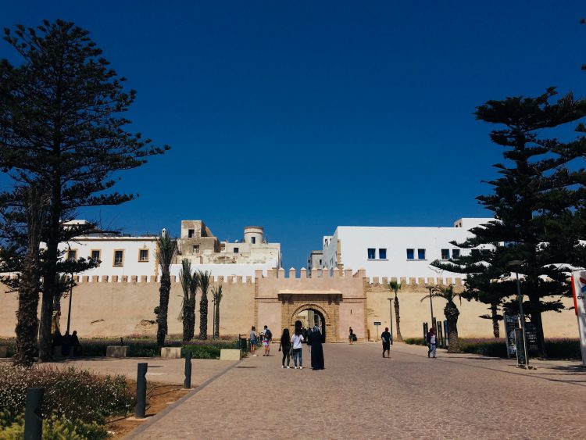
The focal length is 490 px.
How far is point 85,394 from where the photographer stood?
765 cm

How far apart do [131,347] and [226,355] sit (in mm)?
5456

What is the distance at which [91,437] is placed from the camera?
19.6ft

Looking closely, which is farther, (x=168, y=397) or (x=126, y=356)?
(x=126, y=356)

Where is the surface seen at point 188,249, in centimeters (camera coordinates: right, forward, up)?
(-1301, 6122, -370)

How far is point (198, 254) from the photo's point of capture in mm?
60594

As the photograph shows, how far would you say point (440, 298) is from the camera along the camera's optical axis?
42438 mm

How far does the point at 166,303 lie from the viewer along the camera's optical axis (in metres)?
25.4

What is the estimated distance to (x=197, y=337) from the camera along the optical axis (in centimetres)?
3919

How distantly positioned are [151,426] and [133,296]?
122 ft

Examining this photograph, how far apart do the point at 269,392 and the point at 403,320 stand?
33443 millimetres

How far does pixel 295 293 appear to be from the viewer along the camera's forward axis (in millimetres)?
39938

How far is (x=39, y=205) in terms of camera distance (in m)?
15.8

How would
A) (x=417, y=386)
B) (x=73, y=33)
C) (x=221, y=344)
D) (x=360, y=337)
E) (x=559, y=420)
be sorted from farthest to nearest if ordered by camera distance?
(x=360, y=337), (x=221, y=344), (x=73, y=33), (x=417, y=386), (x=559, y=420)

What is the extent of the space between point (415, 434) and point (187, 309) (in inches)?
1046

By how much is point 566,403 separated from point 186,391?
7.02 m

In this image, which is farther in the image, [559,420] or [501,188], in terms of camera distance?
[501,188]

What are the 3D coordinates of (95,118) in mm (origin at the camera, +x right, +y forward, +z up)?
(-8507, 21172, 4380)

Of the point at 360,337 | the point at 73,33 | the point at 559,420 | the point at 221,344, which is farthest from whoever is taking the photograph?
the point at 360,337

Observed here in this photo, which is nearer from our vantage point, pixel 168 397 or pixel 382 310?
pixel 168 397

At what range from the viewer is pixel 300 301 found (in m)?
40.2

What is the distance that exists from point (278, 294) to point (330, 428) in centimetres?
3383

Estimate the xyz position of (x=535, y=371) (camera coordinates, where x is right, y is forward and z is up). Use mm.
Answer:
(7207, 14586, -4503)
